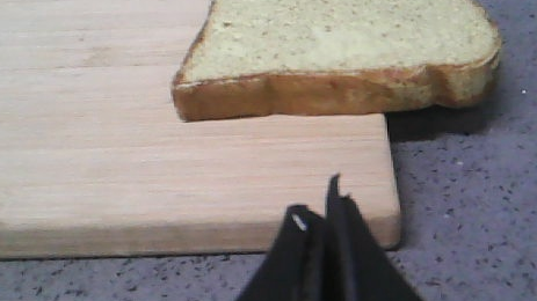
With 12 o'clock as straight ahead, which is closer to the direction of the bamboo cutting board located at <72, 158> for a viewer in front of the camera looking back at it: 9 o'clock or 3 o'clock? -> 3 o'clock
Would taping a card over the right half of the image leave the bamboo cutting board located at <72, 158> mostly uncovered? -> yes
